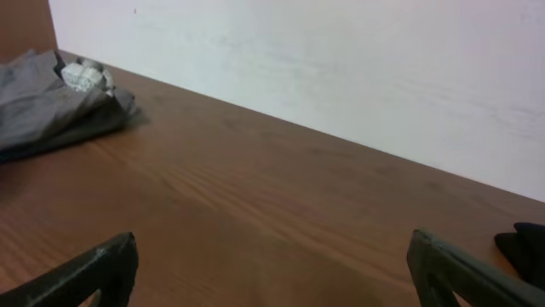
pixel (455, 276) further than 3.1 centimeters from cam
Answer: yes
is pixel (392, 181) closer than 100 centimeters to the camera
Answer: yes
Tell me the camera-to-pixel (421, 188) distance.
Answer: around 48.5 centimeters
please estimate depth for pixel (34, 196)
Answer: around 33.2 centimeters
